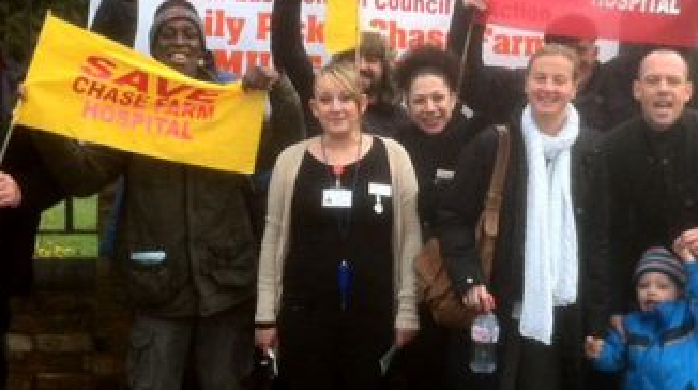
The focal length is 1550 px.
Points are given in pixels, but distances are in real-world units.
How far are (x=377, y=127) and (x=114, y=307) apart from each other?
1.48 m

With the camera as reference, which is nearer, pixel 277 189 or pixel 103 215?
pixel 277 189

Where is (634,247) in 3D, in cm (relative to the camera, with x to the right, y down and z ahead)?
(98, 18, 527)

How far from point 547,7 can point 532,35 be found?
29 centimetres

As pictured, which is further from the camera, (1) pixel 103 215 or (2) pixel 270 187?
(1) pixel 103 215

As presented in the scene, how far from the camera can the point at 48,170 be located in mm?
5472

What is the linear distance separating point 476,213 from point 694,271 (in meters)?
0.75

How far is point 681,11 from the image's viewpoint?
6075 mm

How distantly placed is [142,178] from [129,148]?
0.20 meters

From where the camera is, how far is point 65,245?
39.6 feet

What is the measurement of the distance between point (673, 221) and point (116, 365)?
249 cm

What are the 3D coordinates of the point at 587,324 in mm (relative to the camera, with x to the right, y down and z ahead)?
(782, 424, 5043)

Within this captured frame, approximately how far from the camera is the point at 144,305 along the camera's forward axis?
539cm

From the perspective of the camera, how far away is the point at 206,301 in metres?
5.36

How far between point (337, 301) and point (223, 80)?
111 centimetres

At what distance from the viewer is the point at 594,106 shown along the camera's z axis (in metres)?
5.93

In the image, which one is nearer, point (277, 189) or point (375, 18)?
point (277, 189)

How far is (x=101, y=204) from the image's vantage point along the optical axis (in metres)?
6.50

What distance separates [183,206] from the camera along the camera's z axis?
5469mm

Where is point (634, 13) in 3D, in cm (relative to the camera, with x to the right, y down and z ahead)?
(112, -71, 603)

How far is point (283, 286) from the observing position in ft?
16.8
